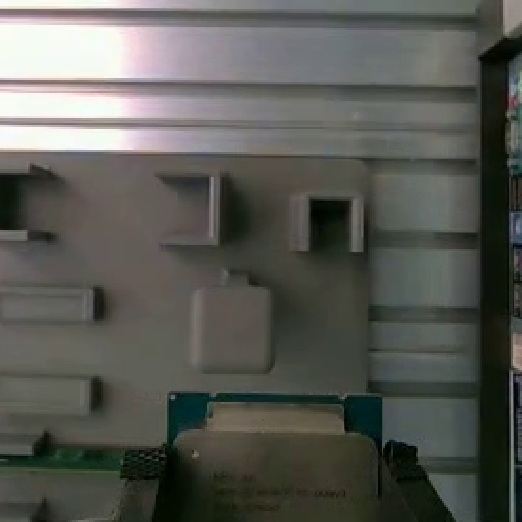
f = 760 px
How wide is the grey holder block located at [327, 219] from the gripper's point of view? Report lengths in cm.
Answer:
About 3.5 centimeters across.
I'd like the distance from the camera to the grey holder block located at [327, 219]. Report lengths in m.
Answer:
Maybe 0.389 meters.
